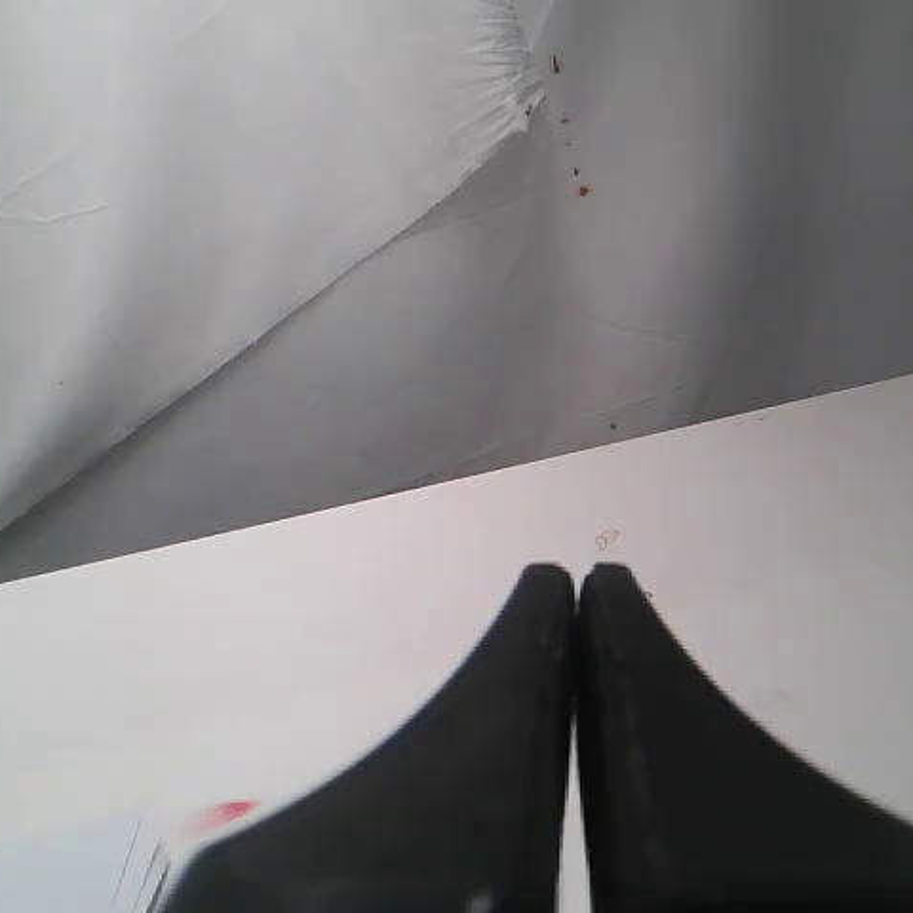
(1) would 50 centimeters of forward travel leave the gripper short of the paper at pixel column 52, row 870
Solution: no
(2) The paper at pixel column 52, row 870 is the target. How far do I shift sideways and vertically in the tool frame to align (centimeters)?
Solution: left: 21.8 centimeters / down: 24.9 centimeters
